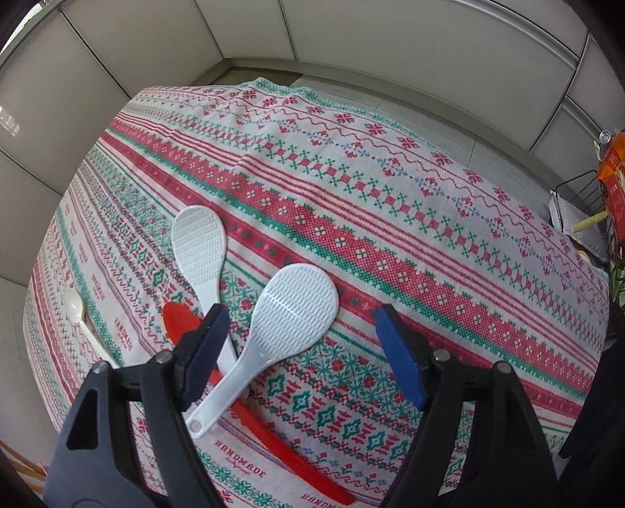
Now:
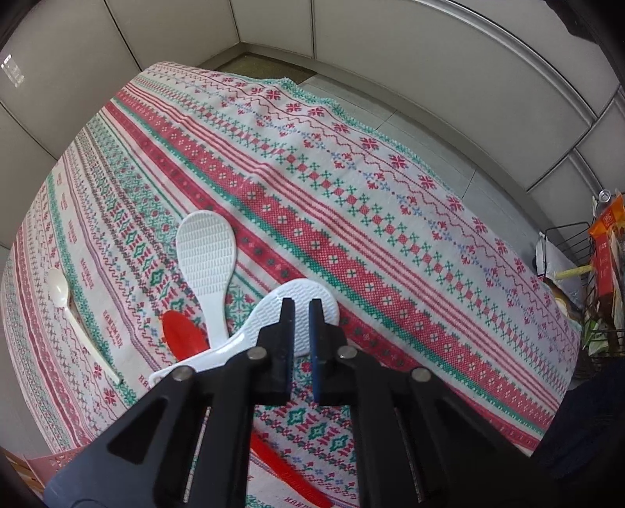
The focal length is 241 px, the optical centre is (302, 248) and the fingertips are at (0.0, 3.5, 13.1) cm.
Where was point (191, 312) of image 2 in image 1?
[190, 304]
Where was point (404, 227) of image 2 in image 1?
[390, 188]
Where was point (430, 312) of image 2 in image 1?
[433, 272]
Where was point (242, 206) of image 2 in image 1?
[228, 197]
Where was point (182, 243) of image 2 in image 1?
[176, 239]
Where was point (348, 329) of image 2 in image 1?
[345, 300]
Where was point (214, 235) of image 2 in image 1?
[204, 226]
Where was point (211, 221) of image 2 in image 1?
[200, 215]
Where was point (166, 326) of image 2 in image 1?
[167, 320]
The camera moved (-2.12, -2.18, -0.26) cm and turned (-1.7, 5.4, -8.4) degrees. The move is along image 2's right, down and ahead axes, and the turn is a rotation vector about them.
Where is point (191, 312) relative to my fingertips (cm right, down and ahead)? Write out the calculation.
Match in image 1: (190, 304)
Lens distortion: large, but it mostly cancels out here
With the camera's turn undone = (190, 304) rotated by (1.7, -5.4, 8.4) degrees = (155, 280)
Disparity in x = 155 - 191 = -36 px
Pixels from centre = 155 - 302 = -147 px
Depth = (focal length * move right - pixels from centre * move ahead) / disparity = (241 * (-2.12) - (-147) * (-0.26)) / (-36) = (-510.92 - 38.22) / (-36) = -549.14 / (-36) = 15.3 cm
Right of the camera: about -7.9 cm
Down from the camera: about 4.5 cm
Offset = (right, down, depth) - fingertips = (-7.9, 4.5, 15.3) - (0.0, 3.5, 13.1) = (-7.9, 1.0, 2.2) cm
Between the fingers? no
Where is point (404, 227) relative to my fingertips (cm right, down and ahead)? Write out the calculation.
Match in image 1: (390, 188)
Lens distortion: small
With the camera's turn undone = (390, 188) rotated by (1.7, -5.4, 8.4) degrees = (374, 194)
Disparity in y = 194 - 227 = -33 px
Pixels from centre = 194 - 248 = -54 px
Depth = (focal length * move down - pixels from centre * move ahead) / disparity = (241 * (-2.18) - (-54) * (-0.26)) / (-33) = (-525.38 - 14.04) / (-33) = -539.42 / (-33) = 16.3 cm
Right of the camera: about 7.4 cm
Down from the camera: about -1.5 cm
Offset = (right, down, depth) - fingertips = (7.4, -1.5, 16.3) - (0.0, 3.5, 13.1) = (7.4, -5.0, 3.2) cm
Between the fingers? no
